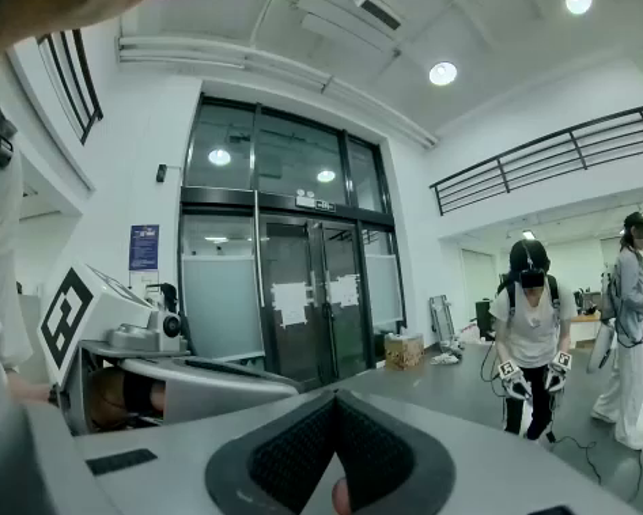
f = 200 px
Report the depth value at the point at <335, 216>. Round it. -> Along the camera's viewing axis, the point at <335, 216> is 328 centimeters out.
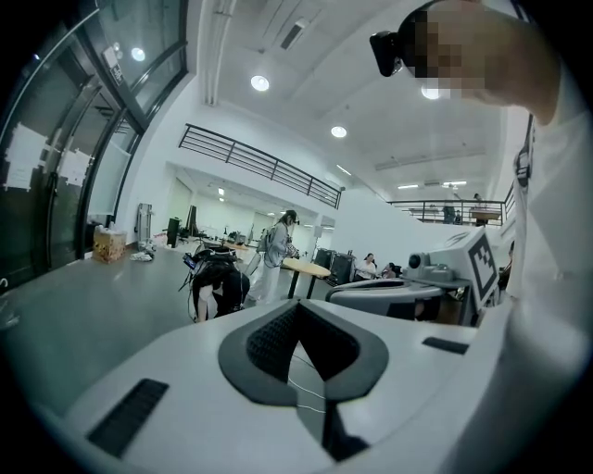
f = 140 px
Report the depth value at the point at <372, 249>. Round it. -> Along the camera's viewing axis, the point at <372, 249> is 434 centimeters out.
